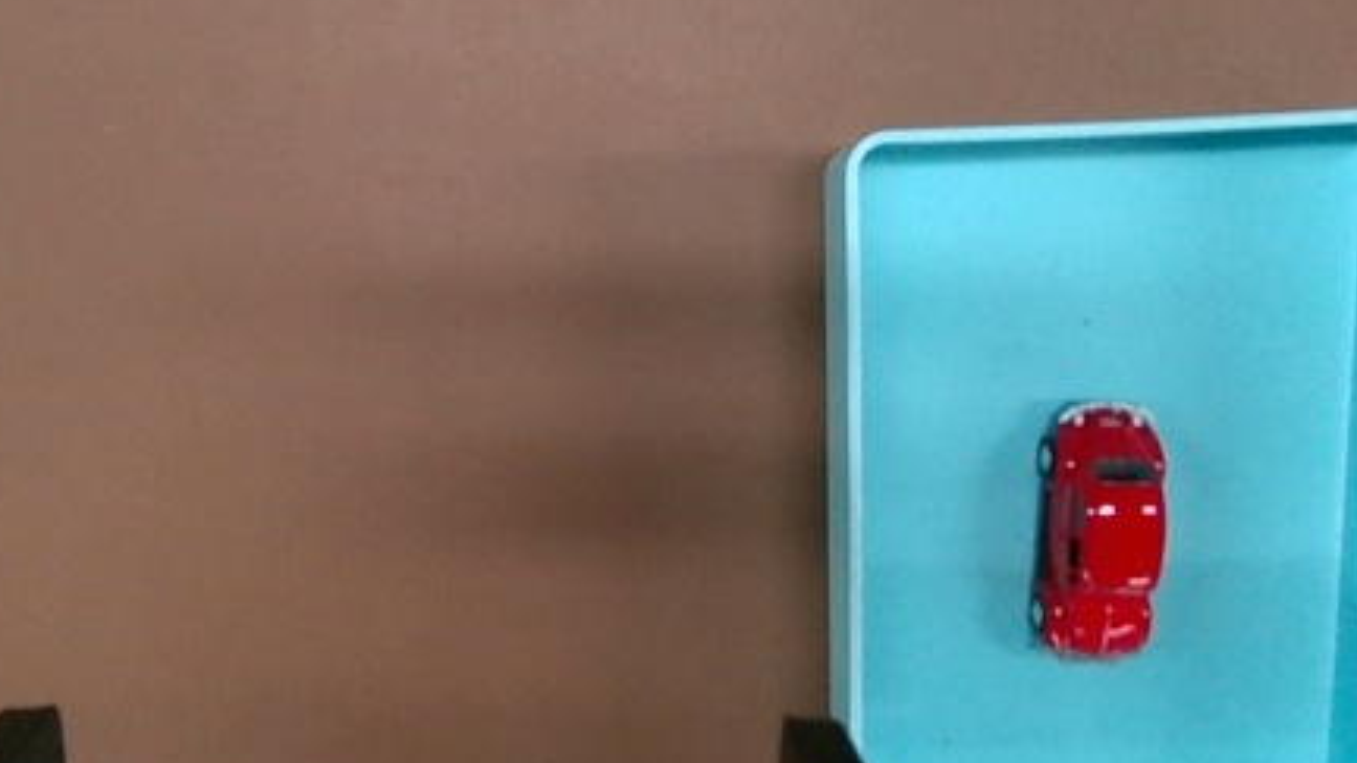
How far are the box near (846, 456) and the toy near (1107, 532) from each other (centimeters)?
Approx. 13.3cm.
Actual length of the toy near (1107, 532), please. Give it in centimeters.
Approx. 10.7cm.
